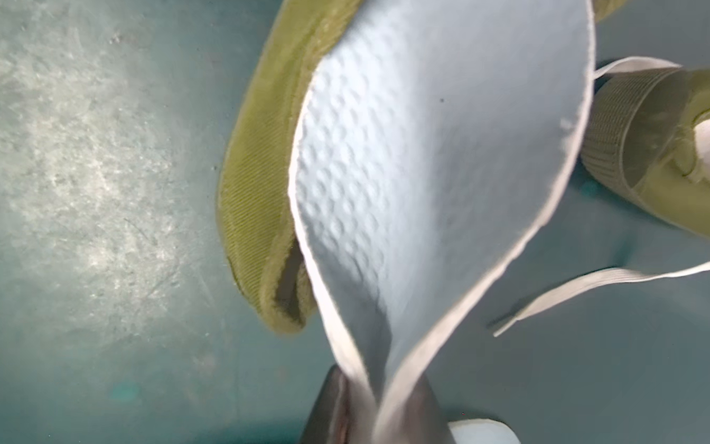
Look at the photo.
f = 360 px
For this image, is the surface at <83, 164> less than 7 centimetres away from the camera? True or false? False
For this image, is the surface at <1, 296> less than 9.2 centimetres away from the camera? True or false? False
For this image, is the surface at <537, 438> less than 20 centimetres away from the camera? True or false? False
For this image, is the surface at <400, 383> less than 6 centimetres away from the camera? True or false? False
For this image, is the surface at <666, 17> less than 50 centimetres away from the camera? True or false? True
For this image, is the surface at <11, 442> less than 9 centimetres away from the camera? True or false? False
